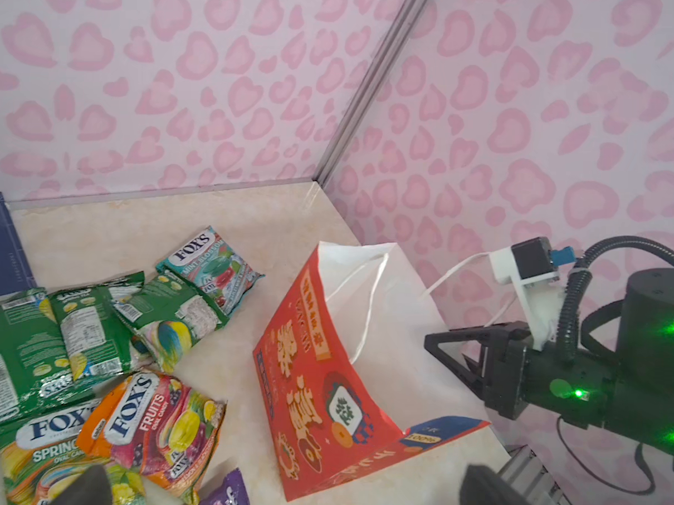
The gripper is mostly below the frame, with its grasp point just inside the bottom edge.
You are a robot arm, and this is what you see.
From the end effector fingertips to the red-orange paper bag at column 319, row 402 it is 31.5 centimetres.
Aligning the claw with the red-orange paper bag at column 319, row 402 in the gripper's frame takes 4.0 centimetres to the right and 20.5 centimetres down.
